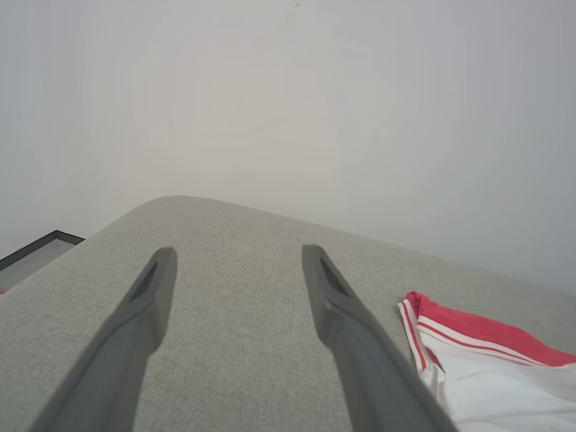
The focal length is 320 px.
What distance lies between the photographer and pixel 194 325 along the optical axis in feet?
0.89

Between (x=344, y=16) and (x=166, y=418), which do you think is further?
(x=344, y=16)

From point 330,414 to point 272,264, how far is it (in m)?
0.18

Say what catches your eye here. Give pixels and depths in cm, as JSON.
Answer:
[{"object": "garment", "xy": [508, 379], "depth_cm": 27.6}]

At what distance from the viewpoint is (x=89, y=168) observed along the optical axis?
800 millimetres

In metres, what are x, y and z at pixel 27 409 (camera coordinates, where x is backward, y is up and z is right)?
(-0.182, -0.133, -0.176)

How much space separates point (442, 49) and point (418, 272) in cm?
42.4

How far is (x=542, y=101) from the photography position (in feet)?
2.03

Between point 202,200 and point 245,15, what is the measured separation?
381 millimetres

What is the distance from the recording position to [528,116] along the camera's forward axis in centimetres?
63.0

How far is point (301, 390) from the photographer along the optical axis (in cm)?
24.2

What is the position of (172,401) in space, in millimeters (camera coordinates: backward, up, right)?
(-210, -133, -82)

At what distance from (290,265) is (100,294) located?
0.21 meters

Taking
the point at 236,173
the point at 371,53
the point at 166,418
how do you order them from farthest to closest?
1. the point at 236,173
2. the point at 371,53
3. the point at 166,418

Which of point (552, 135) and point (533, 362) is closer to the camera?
point (533, 362)

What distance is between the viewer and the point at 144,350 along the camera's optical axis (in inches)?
2.82

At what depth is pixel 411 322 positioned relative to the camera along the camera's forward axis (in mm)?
330

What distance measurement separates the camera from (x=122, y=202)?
32.46 inches
